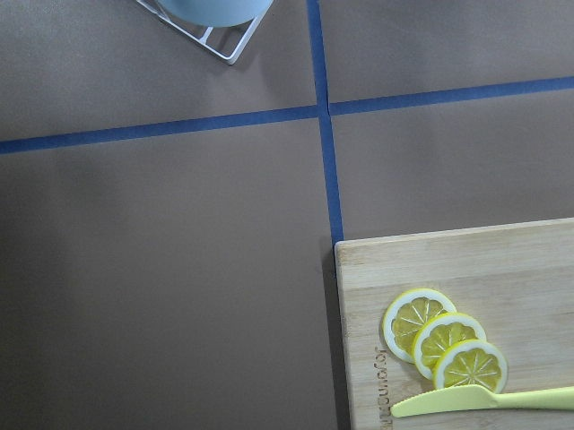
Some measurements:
[request] what's the real distance the point at x=316, y=222 to the point at x=309, y=365
[reply] 4.6in
[request] What's the camera depth reading for the point at x=317, y=385?
[reply] 13.6in
[request] Let me know whether the point at x=309, y=365 is farther from the camera than 5.7in.
[reply] yes
[request] Distance, the point at x=195, y=91 to the point at x=378, y=175?
[reply] 6.3in
[request] Quick sanity check: the point at x=224, y=396 more than 6in out from the camera?
[reply] yes
[request] Say how far the point at x=233, y=184 is from the point at x=224, y=396.
[reply] 6.9in
[request] Estimate how far from the lens the point at x=195, y=91 is.
[reply] 13.1in
